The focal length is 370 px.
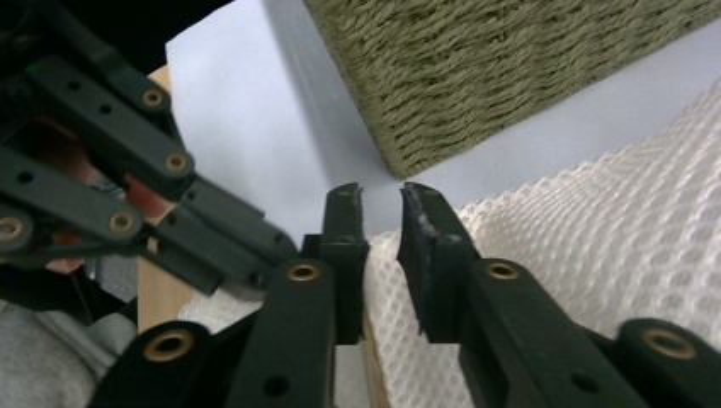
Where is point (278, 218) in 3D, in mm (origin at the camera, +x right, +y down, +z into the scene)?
(-48, 9, 217)

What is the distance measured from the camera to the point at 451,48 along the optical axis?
0.14m

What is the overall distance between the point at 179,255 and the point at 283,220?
0.376ft

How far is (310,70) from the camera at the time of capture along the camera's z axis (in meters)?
0.27

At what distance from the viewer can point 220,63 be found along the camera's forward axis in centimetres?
30.8

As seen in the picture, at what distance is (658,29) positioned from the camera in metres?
0.17

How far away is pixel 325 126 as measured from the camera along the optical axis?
236 mm

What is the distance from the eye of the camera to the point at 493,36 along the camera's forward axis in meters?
0.14

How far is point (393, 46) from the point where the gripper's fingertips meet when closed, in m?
0.07

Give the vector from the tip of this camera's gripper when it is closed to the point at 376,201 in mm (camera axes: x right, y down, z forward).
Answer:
(0, -8, 88)

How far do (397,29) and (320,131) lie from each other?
0.12 meters

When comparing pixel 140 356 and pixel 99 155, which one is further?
pixel 99 155

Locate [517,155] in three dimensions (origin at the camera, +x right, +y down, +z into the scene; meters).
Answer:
(0.080, -0.024, 0.186)

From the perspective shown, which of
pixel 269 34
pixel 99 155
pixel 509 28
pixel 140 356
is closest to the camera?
pixel 140 356

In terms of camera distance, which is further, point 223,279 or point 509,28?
point 509,28

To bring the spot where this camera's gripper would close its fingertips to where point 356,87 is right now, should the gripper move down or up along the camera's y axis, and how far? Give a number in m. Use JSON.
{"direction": "up", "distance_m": 0.052}

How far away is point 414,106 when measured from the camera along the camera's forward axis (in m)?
0.16

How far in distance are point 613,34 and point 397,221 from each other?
130 millimetres

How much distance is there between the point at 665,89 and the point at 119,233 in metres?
0.23

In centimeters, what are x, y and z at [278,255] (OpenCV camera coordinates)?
(-2.4, 1.5, 10.8)

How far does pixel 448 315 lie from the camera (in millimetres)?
74

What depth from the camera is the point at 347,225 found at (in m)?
0.08

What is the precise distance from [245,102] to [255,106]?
0.01 meters

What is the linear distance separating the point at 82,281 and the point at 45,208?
1.098ft

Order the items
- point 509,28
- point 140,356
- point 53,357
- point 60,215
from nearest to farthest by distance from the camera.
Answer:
point 140,356 → point 60,215 → point 509,28 → point 53,357

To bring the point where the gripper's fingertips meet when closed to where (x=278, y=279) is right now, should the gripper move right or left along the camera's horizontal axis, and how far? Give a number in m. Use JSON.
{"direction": "left", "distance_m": 0.024}

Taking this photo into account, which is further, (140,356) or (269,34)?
(269,34)
